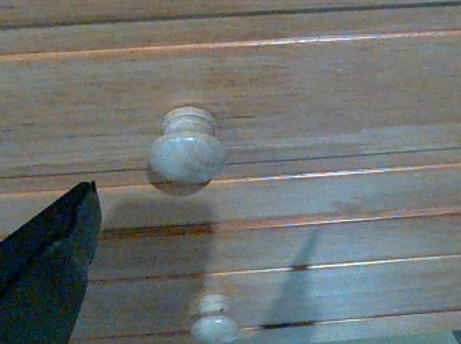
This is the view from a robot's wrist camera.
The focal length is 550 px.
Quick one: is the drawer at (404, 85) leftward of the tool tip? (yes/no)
no

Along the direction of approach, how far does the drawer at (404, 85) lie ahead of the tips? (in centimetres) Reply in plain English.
Estimated 7.0 centimeters.

